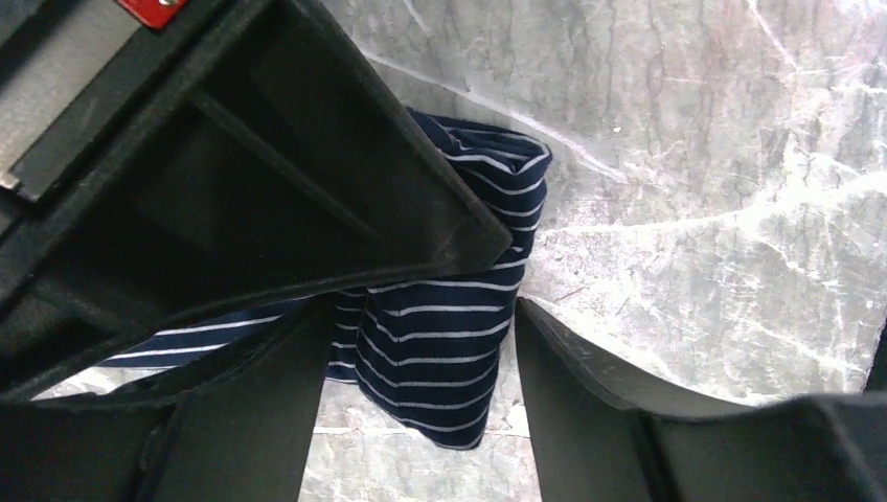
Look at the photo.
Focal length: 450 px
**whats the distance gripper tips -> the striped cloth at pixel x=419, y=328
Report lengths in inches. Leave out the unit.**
1.0

